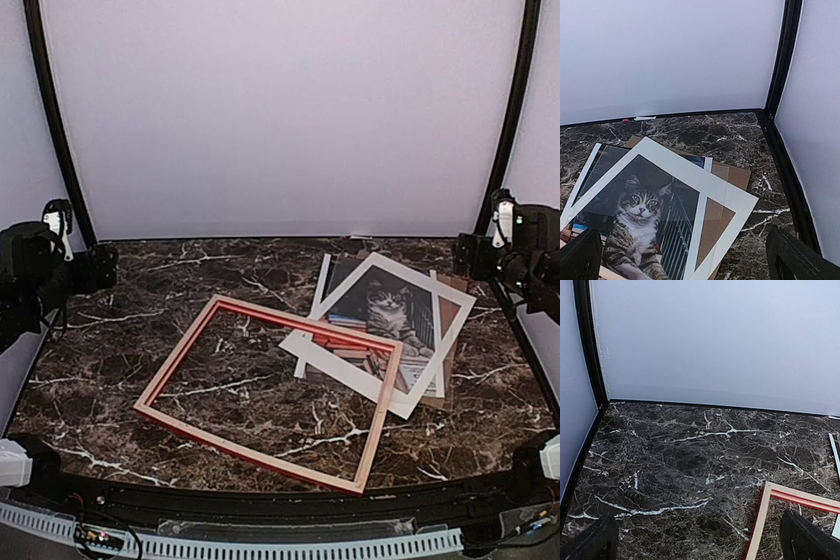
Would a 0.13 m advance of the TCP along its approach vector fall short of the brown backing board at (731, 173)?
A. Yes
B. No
A
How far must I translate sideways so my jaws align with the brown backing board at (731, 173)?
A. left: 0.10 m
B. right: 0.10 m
B
